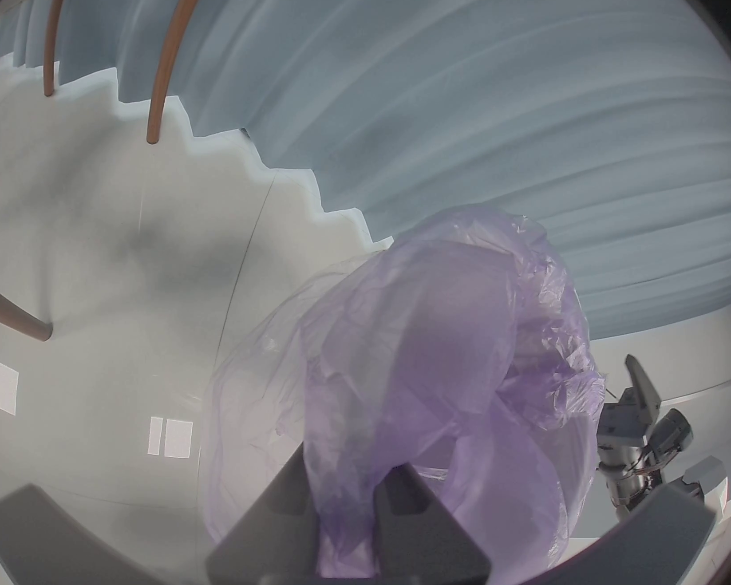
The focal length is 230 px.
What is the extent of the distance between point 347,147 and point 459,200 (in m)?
0.301

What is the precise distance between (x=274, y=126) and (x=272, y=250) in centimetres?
27.6

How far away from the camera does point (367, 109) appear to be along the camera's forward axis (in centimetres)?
43.2

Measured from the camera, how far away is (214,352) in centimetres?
35.7

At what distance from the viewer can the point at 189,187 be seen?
37.6cm

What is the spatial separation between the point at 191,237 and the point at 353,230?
482 mm

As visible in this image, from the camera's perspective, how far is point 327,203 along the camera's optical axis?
60.0 centimetres

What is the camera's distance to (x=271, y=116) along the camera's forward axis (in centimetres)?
38.1

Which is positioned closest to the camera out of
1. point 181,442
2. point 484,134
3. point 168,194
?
point 181,442

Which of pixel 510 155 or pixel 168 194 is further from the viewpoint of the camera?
pixel 510 155

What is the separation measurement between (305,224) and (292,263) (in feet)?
0.428

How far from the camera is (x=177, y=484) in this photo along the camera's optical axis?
235 millimetres

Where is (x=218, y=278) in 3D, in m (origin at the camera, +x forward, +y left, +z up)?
(0.393, 0.285, 0.031)

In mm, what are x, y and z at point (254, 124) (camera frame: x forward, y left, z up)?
(402, 233, 373)

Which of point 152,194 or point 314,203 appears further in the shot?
point 314,203

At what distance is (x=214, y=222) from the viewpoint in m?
0.408

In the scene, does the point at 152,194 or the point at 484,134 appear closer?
the point at 152,194

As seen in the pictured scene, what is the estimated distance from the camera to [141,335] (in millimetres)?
269

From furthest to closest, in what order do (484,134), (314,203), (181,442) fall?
1. (314,203)
2. (484,134)
3. (181,442)

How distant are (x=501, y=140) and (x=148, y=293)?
775 millimetres

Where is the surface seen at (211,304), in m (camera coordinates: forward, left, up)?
(0.372, 0.287, -0.019)

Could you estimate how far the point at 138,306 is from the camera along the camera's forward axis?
27.4 centimetres

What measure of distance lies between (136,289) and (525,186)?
80.0 cm
